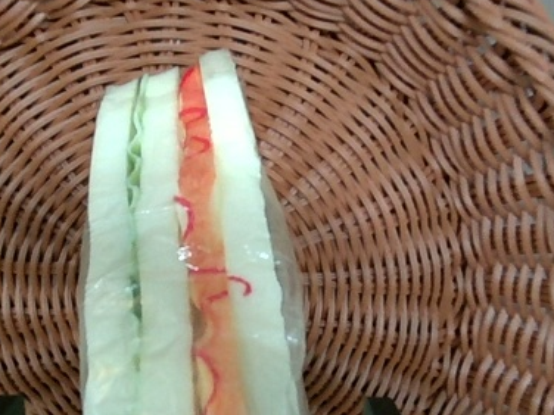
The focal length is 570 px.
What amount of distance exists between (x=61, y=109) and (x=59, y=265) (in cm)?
6.0

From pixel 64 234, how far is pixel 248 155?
0.10 meters

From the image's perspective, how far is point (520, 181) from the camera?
0.20 meters

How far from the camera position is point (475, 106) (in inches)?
7.78

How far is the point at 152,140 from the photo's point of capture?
0.16m

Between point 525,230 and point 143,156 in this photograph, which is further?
point 525,230

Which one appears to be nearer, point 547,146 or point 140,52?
point 547,146

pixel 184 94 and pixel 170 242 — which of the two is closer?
pixel 170 242

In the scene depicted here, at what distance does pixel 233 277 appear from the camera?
13.7 cm

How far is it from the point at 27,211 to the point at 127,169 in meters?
0.08

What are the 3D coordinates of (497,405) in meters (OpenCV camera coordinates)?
(0.080, 0.073, 0.212)

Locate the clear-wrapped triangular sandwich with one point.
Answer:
(186,365)

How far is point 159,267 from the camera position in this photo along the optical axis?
0.14 meters

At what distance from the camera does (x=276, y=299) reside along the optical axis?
0.444ft

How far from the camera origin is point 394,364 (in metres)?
0.23

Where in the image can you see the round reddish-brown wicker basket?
[458,158]

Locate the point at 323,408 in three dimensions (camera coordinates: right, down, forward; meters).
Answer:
(0.019, 0.082, 0.231)

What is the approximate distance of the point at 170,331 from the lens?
0.423ft

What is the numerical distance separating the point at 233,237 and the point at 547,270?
0.388ft
